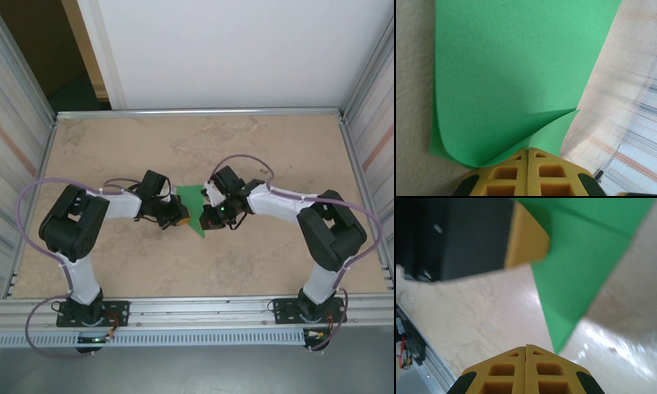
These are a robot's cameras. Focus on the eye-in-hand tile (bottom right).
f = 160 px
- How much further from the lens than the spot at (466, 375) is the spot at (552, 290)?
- The gap is 6.2 centimetres.
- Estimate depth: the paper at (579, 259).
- I'd estimate 10.6 centimetres.
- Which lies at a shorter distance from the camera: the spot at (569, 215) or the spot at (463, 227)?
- The nearer one is the spot at (463, 227).
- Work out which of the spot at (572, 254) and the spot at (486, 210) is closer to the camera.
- The spot at (486, 210), it seems.
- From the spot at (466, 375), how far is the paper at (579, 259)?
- Just about 9.2 centimetres.
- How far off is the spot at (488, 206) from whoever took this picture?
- Depth: 7.9 centimetres.
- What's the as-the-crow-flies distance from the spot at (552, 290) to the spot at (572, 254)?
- roughly 3.0 centimetres
